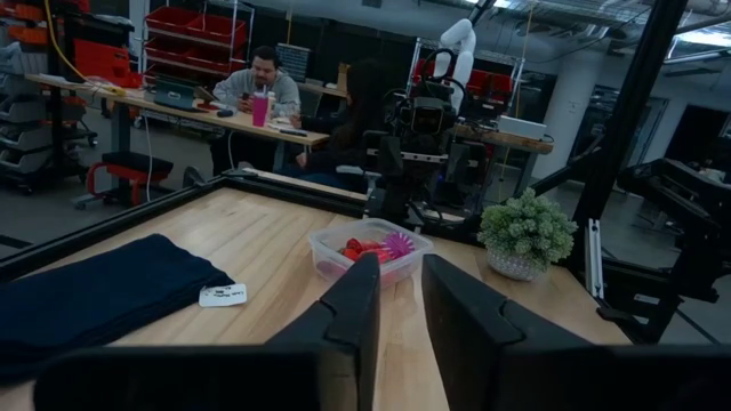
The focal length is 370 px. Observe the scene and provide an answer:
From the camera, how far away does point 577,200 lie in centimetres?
74.5

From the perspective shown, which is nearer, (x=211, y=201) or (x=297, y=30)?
(x=211, y=201)

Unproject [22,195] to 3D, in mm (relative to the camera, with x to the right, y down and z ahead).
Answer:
(-2336, -91, 2472)

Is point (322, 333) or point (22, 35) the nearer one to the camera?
point (322, 333)

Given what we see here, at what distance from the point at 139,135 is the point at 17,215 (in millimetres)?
1496

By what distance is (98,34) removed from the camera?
2593 millimetres

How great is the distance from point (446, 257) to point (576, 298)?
22.6cm

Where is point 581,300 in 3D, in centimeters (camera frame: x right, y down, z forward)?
(36.0, 15.4, 61.8)

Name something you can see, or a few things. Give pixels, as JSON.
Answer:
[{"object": "tupperware", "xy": [368, 248]}]

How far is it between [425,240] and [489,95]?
439.9cm

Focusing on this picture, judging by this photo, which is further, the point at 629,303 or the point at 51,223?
the point at 51,223

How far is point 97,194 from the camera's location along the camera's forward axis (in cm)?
257.3

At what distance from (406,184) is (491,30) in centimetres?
519.7

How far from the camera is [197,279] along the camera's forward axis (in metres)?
0.426

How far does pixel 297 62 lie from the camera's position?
5.336 metres

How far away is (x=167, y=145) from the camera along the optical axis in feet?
12.605

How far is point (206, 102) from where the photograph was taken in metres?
2.465

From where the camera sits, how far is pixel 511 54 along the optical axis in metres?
5.067
